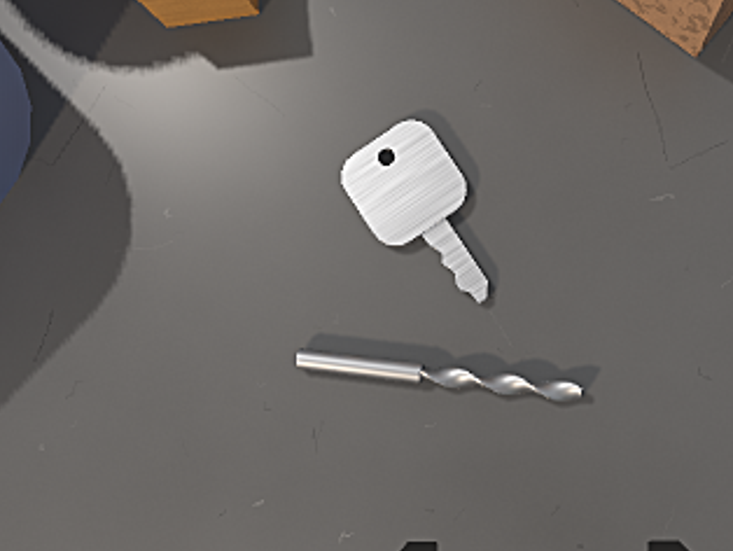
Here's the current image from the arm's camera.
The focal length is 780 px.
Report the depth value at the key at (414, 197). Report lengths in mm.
178 millimeters.
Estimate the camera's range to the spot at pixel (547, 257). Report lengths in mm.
172 millimeters.
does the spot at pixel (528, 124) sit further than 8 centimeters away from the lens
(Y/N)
Y.
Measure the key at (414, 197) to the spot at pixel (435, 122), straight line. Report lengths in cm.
1.9 centimeters.
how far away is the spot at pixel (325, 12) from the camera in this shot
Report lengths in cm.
19.1 centimeters.
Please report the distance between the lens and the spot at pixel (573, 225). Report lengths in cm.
17.2 centimeters.
